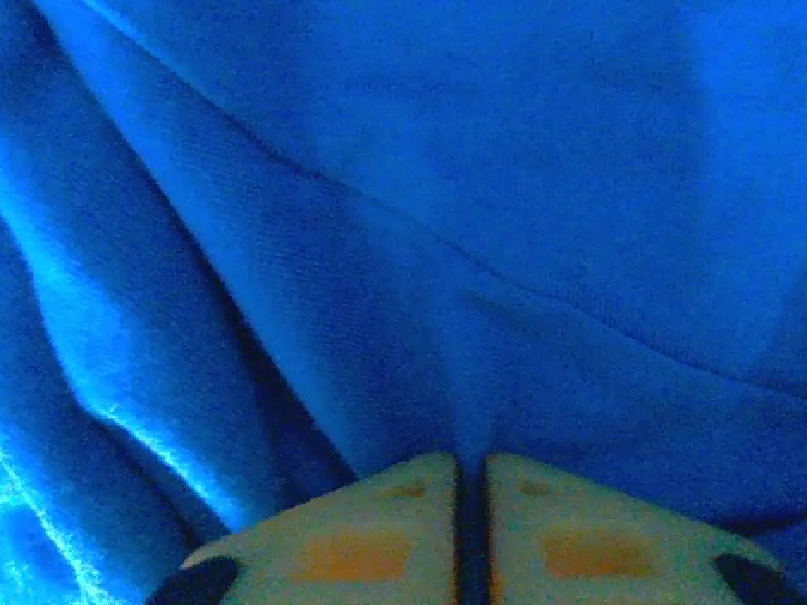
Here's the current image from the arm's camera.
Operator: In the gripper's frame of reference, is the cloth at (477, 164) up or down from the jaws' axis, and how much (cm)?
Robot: Move 4.4 centimeters up.
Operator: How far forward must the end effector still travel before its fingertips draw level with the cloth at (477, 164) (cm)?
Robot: Around 0.9 centimeters forward.
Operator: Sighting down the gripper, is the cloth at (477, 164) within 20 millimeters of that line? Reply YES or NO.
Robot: NO.
